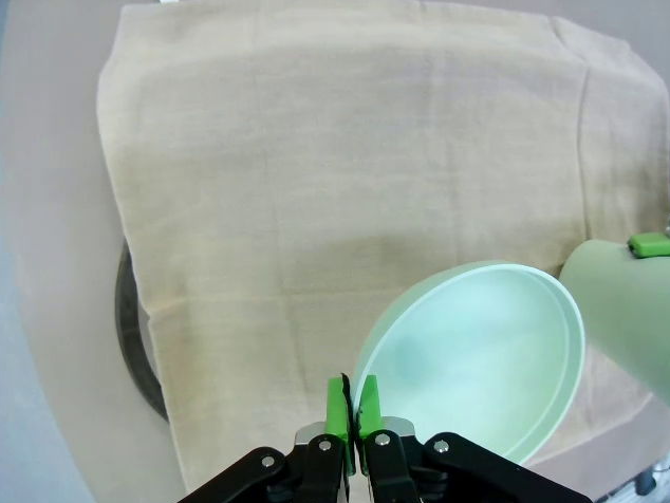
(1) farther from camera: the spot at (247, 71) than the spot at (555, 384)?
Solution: Yes
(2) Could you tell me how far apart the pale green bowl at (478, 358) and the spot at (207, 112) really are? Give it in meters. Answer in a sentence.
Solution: Between the pale green bowl at (478, 358) and the spot at (207, 112), the distance is 0.195 meters.
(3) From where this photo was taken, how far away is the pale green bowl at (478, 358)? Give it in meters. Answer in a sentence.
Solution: Measured from the camera, the pale green bowl at (478, 358) is 0.166 meters away.
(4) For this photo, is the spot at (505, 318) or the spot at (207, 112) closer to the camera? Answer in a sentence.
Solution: Comparing the spot at (505, 318) with the spot at (207, 112), the nearer to the camera is the spot at (505, 318).
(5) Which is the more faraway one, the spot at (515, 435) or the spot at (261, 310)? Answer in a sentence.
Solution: Looking at the spot at (515, 435) and the spot at (261, 310), the one further back is the spot at (261, 310).
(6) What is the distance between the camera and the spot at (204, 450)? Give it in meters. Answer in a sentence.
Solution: The distance between the lens and the spot at (204, 450) is 0.233 meters.
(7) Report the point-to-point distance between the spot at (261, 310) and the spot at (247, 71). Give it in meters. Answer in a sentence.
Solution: From the spot at (261, 310) to the spot at (247, 71) it is 0.143 meters.
